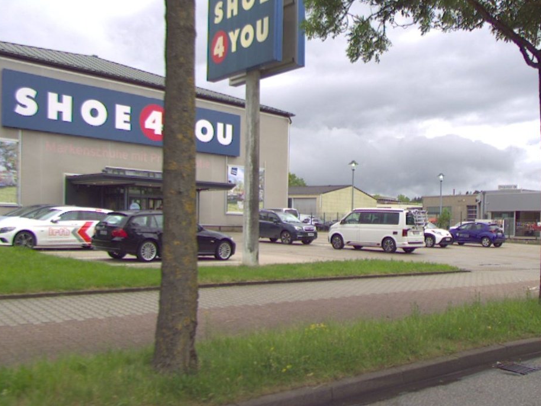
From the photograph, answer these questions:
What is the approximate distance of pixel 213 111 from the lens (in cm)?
4688

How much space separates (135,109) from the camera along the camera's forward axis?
139ft

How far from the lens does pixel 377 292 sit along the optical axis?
459 inches

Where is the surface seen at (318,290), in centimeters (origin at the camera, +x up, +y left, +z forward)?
(-172, -101, 1186)

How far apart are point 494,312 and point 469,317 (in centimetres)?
66

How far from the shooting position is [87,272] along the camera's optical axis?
11.8 meters

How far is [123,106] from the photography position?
4179 cm

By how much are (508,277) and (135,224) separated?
34.0ft

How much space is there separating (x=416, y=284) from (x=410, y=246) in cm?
1297

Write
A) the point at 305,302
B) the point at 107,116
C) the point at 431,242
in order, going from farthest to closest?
the point at 107,116 → the point at 431,242 → the point at 305,302

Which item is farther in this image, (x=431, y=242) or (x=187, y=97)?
(x=431, y=242)

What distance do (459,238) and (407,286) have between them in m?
24.5

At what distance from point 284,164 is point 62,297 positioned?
42758mm

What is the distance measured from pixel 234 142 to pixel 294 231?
63.6 feet

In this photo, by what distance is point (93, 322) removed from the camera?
8.17m

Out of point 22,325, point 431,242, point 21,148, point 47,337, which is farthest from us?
point 21,148

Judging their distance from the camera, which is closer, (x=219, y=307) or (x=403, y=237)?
(x=219, y=307)

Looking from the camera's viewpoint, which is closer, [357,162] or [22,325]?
[22,325]

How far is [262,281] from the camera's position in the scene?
13.0m

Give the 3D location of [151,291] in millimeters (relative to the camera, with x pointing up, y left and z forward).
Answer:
(-1597, 2190, 11119)

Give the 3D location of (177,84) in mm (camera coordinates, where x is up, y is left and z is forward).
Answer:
(1007, 816, 5408)

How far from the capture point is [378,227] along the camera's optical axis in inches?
1039

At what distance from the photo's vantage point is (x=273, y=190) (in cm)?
5147
